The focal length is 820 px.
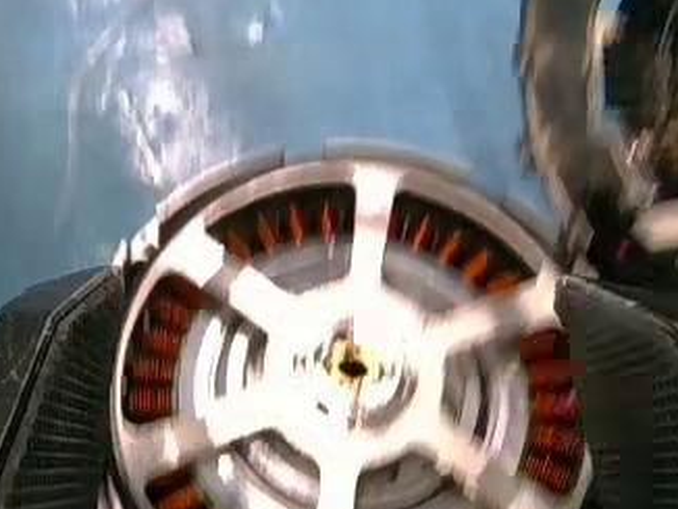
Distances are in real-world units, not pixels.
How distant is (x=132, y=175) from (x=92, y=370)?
120 millimetres

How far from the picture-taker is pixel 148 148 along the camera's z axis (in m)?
0.204

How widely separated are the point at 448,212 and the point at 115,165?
0.303ft

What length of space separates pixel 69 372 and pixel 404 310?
74 mm

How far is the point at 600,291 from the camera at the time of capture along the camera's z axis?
0.099 m

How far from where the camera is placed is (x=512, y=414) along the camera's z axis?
0.438 ft

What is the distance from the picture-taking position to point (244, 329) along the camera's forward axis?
0.465 ft

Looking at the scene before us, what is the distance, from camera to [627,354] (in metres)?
0.092

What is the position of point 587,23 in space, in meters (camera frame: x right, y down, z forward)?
(0.039, -0.037, 0.134)

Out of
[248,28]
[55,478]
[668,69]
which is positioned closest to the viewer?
[55,478]

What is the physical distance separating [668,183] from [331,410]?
0.205 feet

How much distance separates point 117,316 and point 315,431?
0.048 m

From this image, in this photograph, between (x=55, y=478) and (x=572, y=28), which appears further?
(x=572, y=28)

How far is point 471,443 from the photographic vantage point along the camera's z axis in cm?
13.1

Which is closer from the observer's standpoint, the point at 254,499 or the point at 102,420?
the point at 102,420

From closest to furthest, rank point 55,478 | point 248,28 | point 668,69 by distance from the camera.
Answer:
1. point 55,478
2. point 668,69
3. point 248,28

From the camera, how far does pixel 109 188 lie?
196 millimetres

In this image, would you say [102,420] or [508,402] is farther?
[508,402]

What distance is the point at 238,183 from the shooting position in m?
0.148

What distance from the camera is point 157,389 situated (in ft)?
0.438

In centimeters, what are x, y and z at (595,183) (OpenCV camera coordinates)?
(4.2, -1.2, 14.0)

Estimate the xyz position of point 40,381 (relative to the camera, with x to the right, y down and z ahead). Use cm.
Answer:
(-2.7, 1.2, 7.2)
